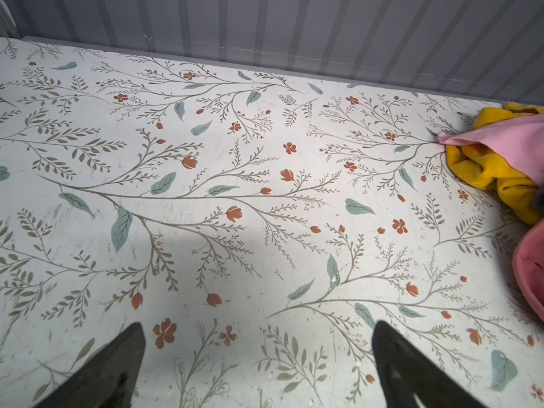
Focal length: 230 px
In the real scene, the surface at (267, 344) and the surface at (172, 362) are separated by 0.07 metres, point to point.
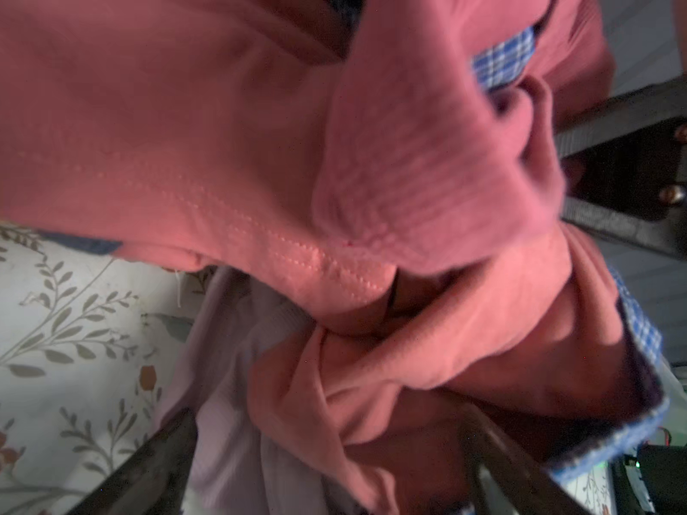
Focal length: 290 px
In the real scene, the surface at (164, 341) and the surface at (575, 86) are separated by 0.22 metres, point to point.
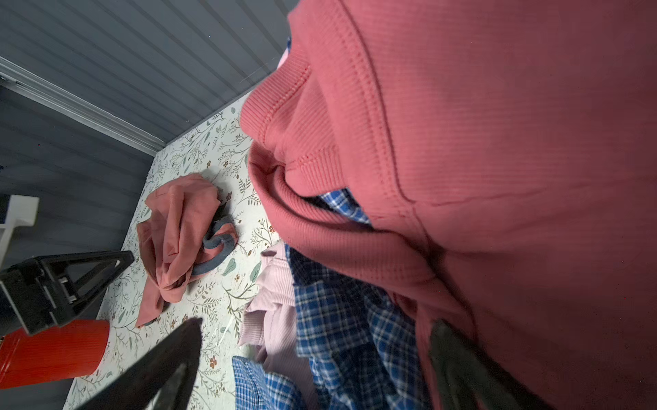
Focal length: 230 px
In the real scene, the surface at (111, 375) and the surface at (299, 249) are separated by 0.60 metres, point to point.
